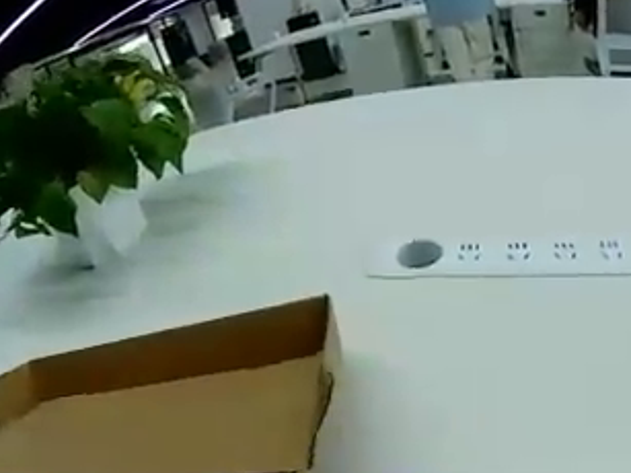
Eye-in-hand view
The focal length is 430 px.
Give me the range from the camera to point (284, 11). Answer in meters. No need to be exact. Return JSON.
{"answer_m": 4.89}
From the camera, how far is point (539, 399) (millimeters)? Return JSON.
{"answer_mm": 220}
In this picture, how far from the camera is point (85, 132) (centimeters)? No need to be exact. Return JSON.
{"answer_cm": 47}
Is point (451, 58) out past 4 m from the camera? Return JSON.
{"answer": false}
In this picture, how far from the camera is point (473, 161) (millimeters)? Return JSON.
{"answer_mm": 499}
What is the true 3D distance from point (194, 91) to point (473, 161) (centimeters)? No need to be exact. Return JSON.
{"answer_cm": 477}
